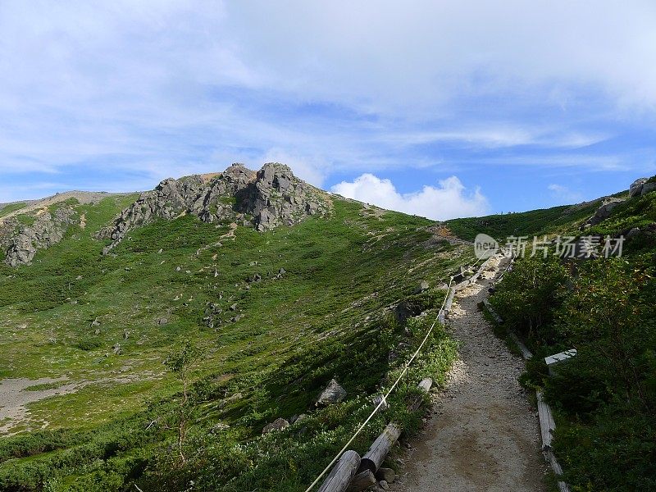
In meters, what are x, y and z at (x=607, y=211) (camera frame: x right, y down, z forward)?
(24.31, -3.03, 32.62)

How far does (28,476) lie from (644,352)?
116 ft

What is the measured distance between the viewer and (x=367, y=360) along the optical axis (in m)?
23.7

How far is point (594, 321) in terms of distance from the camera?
9133 mm

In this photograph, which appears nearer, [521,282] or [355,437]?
[355,437]

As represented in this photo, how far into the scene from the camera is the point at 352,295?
61.9 m

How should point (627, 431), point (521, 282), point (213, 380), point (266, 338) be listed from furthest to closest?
point (266, 338)
point (213, 380)
point (521, 282)
point (627, 431)

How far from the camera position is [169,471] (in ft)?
49.5

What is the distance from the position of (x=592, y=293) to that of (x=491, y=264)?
3447 centimetres

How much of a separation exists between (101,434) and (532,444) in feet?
118

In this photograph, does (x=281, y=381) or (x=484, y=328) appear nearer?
(x=484, y=328)

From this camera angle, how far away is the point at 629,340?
9.09 metres

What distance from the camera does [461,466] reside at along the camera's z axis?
10.1 metres

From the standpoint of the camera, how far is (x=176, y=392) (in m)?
43.0

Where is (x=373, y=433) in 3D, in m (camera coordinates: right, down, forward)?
(1.32, 5.45, 10.91)

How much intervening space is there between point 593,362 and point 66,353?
77.4 m

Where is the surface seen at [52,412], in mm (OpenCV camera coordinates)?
(-31087, 18800, 42219)

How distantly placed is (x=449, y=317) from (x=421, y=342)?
707cm

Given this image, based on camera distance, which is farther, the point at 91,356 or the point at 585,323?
the point at 91,356

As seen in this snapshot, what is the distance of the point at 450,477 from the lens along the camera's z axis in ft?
31.5

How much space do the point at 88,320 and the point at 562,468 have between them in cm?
8757

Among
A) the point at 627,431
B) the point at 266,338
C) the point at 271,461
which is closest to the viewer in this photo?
the point at 627,431

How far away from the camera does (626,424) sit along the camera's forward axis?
766 centimetres
